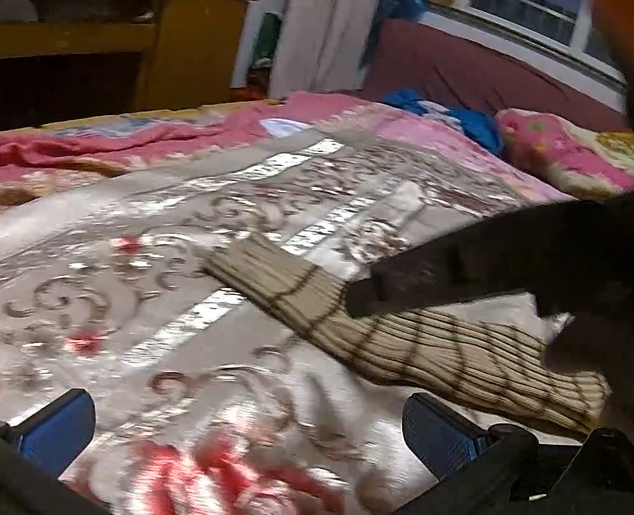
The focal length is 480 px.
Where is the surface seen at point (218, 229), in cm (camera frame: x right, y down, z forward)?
(-7.6, -2.2, 36.5)

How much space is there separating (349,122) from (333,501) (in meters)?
0.83

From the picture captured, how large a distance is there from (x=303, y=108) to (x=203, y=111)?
0.25 metres

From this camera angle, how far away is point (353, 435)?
8.69 inches

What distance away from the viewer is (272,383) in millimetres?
240

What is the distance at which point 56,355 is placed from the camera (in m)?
0.21

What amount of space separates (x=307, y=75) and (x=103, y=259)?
201.7 centimetres

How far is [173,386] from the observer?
21.8 cm

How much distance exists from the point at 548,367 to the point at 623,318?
0.04 meters

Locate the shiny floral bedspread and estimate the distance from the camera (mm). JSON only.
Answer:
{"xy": [56, 300], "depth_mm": 243}

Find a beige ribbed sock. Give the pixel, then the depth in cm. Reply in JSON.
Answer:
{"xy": [454, 358], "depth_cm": 27.0}

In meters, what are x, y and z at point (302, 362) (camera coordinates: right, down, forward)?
(-0.007, 0.058, 0.260)

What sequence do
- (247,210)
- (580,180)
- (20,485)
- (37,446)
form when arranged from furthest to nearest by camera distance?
(580,180) → (247,210) → (37,446) → (20,485)

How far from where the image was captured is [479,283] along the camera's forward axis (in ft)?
0.38

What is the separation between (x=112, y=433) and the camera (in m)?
0.18

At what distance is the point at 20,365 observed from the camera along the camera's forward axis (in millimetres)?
194

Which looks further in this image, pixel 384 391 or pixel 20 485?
pixel 384 391

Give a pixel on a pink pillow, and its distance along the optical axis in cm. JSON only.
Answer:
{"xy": [577, 147], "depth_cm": 153.6}

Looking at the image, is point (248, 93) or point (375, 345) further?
point (248, 93)

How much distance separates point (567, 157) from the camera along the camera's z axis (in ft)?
5.03
